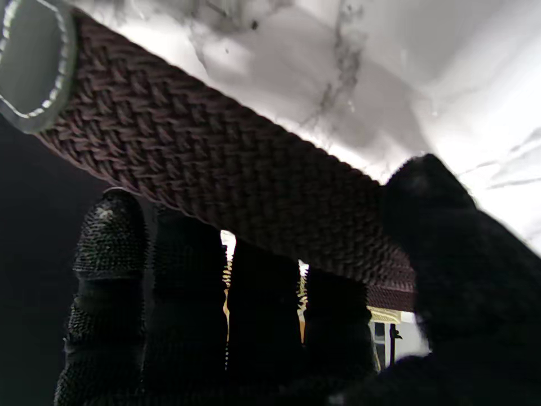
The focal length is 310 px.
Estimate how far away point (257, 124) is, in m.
0.080
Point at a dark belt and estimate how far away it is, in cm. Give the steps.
Pixel: (137, 123)
Edge pixels: (161, 203), (222, 95)
Apparent size = sqrt((222 - 161)^2 + (203 - 95)^2) = 124 px
Actual size: about 3.2 cm
Depth = focal length * actual size / apparent size = 310 * 3.2 / 124 = 8.0 cm
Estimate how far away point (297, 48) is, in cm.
11.0
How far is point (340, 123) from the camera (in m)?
0.143
